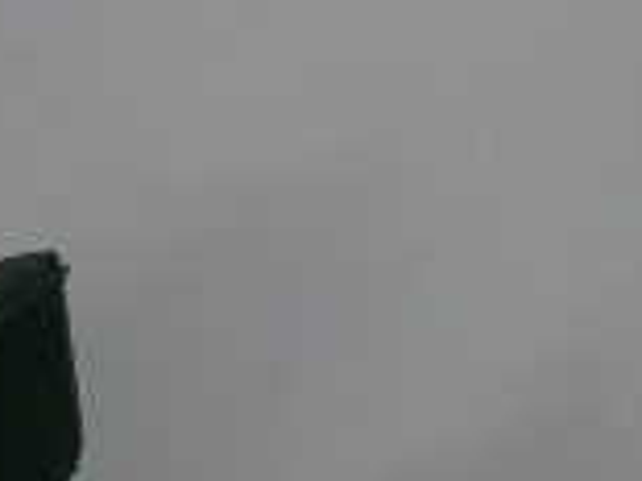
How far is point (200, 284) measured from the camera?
185mm

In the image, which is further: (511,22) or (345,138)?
(511,22)

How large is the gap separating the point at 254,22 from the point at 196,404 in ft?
0.384

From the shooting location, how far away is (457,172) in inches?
7.97

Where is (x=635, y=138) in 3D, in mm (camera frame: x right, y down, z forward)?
(75, -24, 207)

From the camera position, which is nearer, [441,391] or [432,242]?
[441,391]

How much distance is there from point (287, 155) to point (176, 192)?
0.027 meters

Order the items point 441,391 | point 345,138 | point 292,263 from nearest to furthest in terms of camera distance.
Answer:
point 441,391 → point 292,263 → point 345,138

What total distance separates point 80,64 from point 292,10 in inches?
2.25

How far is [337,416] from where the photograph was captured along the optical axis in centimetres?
16.3

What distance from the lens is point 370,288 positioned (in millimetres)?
182

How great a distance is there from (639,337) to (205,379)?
0.084 metres

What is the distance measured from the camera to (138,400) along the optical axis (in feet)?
0.551

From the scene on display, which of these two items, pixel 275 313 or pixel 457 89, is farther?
pixel 457 89

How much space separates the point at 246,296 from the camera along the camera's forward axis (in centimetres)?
18.2

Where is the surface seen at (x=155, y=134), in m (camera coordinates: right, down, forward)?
(-0.038, -0.025, 0.215)

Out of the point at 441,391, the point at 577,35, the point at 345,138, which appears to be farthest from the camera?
the point at 577,35

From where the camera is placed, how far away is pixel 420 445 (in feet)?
0.519

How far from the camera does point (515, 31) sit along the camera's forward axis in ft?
0.777

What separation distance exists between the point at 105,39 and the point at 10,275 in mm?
167

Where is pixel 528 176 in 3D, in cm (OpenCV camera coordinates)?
(4.7, -1.5, 20.1)

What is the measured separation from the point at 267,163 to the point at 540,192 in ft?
0.204

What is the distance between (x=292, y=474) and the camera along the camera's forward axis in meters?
0.156
